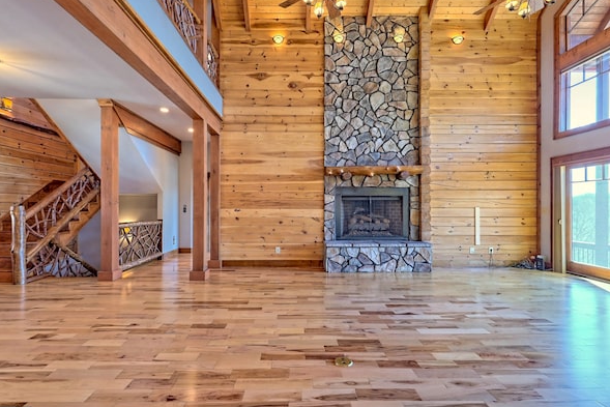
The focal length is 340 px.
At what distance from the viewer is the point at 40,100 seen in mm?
5159

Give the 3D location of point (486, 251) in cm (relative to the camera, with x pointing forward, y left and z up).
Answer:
(649, -345, -91)

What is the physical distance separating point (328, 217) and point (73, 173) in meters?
5.78

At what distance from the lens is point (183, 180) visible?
27.3 ft

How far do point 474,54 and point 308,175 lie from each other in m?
3.93

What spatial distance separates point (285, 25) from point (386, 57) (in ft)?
6.59

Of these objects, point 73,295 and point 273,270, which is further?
point 273,270

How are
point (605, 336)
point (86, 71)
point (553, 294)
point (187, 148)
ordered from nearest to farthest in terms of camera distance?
1. point (605, 336)
2. point (86, 71)
3. point (553, 294)
4. point (187, 148)

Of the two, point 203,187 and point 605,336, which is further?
point 203,187

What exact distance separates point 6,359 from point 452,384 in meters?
3.08

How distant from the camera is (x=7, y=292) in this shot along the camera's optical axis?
4.25 meters

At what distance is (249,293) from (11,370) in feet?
8.22

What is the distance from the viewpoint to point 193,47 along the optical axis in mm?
4828

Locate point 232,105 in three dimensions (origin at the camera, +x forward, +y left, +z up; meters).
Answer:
(6.38, 1.38, 1.86)

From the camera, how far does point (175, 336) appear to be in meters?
2.87

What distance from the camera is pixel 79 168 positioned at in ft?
22.5

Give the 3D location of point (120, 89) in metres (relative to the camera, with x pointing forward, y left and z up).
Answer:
(4.27, 2.36, 1.46)

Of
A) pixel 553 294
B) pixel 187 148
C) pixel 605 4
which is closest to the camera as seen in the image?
pixel 553 294

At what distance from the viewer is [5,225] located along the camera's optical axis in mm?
5576

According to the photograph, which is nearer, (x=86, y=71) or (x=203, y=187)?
(x=86, y=71)

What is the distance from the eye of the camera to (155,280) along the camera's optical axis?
16.7ft

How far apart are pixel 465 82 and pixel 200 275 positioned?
19.5 feet

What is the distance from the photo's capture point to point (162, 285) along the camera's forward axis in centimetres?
477
